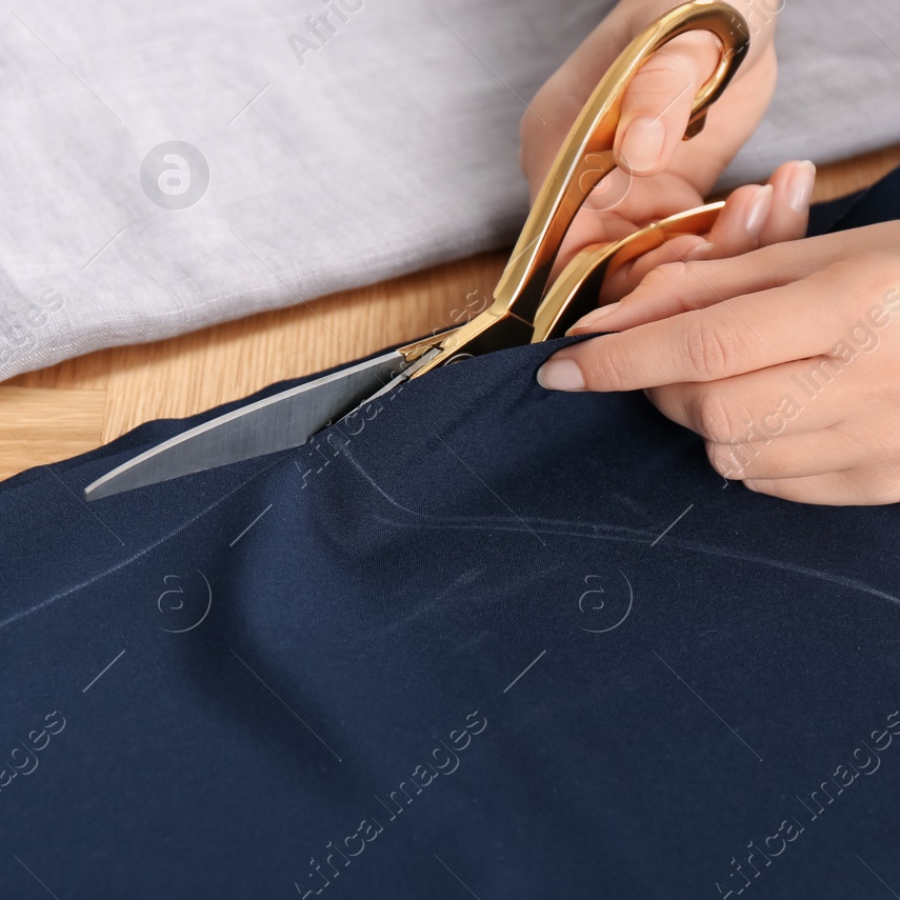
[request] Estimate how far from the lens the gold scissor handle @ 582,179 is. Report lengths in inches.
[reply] Roughly 19.5 inches.
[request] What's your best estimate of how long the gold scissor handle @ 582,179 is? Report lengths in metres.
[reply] That's around 0.135 metres.
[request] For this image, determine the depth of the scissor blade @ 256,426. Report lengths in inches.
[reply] Its depth is about 17.9 inches.
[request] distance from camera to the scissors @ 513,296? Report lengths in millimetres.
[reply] Looks like 489 millimetres.
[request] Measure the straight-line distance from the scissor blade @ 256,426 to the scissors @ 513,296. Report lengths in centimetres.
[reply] That's roughly 8.6 centimetres.
